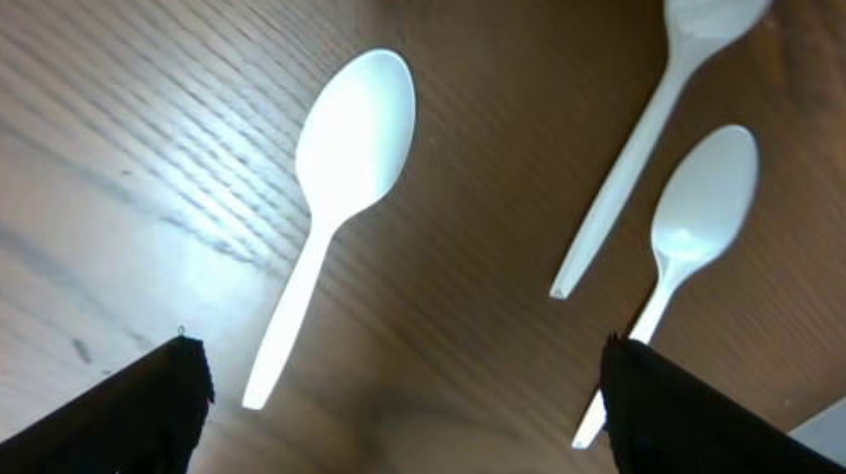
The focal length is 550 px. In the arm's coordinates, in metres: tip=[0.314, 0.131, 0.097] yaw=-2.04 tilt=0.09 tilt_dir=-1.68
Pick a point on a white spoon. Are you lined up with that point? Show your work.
White spoon: pixel (358, 124)
Where the gripper would land: (372, 140)
Error right in the picture ≈ -0.005 m
Error up in the picture ≈ 0.006 m
Picture right, in the arm's axes = (cos(yaw), sin(yaw)) = (cos(-2.04), sin(-2.04)) = (-0.452, -0.892)
Picture up, in the arm's axes = (-sin(yaw), cos(yaw)) = (0.892, -0.452)
Move = error right × picture right + error up × picture up = -0.005 × (-0.452, -0.892) + 0.006 × (0.892, -0.452) = (0.008, 0.002) m
Target = tip + move = (0.314, 0.131) + (0.008, 0.002) = (0.322, 0.133) m
Length of the move = √(0.008² + 0.002²) = 0.008 m
Lined up (within 0.02 m)? 0.008 < 0.02, so yes
